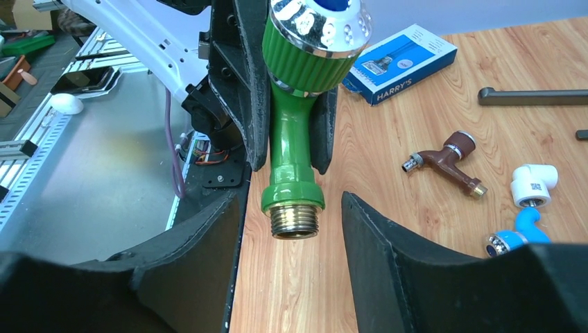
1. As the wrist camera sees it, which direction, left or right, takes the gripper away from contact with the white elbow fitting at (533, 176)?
left
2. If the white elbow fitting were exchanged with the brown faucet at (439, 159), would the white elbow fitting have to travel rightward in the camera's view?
no
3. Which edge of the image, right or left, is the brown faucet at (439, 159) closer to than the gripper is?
right
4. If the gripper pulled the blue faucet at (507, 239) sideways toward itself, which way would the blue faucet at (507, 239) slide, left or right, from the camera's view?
left
